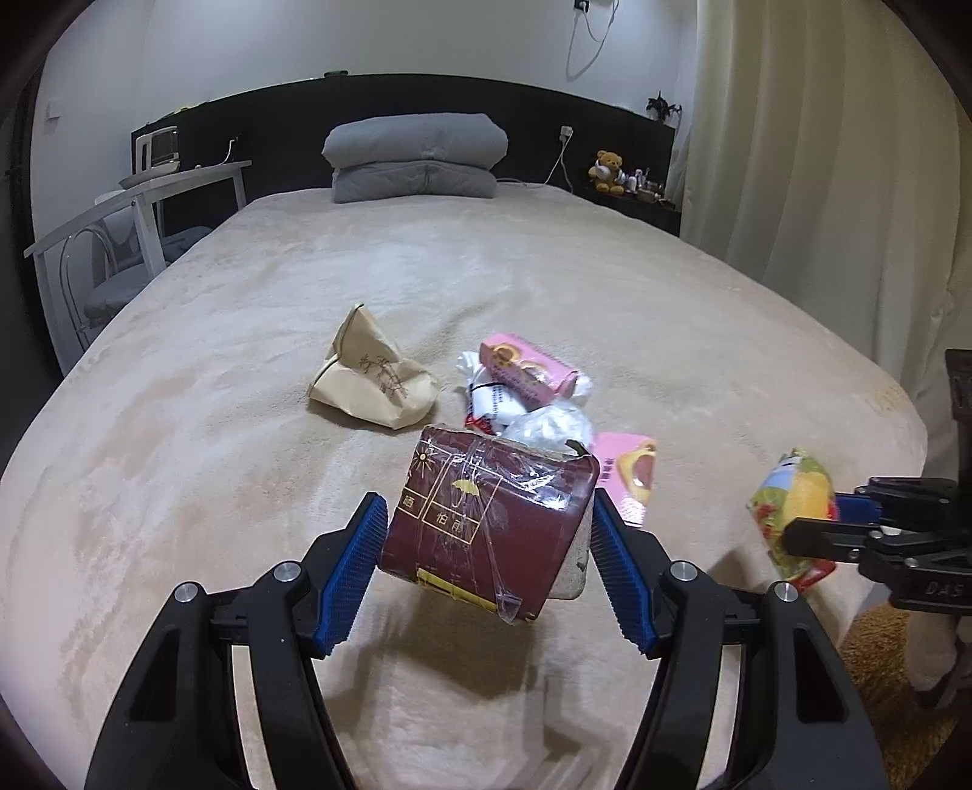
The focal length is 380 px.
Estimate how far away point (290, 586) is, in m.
0.066
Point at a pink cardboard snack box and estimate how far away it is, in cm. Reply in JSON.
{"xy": [538, 377], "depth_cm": 22.9}
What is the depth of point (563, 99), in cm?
144.8
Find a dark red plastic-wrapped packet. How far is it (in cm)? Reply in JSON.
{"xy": [487, 516], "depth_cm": 10.0}
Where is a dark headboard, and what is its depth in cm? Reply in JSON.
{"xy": [281, 124], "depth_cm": 114.5}
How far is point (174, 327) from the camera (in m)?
0.346
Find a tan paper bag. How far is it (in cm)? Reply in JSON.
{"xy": [366, 377], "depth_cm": 25.3}
